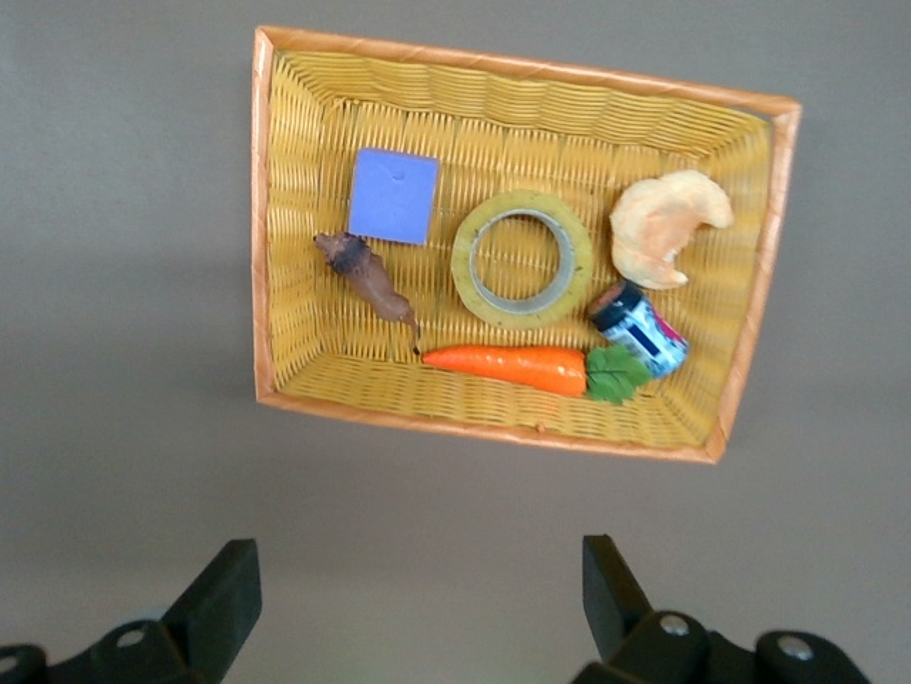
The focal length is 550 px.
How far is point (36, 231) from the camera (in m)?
0.48
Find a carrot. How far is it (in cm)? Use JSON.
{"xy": [551, 369], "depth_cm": 46.9}
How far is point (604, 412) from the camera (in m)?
0.47
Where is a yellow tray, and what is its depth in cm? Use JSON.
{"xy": [577, 134], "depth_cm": 44.6}
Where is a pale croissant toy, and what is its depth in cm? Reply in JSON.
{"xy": [659, 213], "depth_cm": 41.7}
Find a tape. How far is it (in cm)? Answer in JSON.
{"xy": [543, 309], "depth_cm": 43.8}
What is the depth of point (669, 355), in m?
0.43
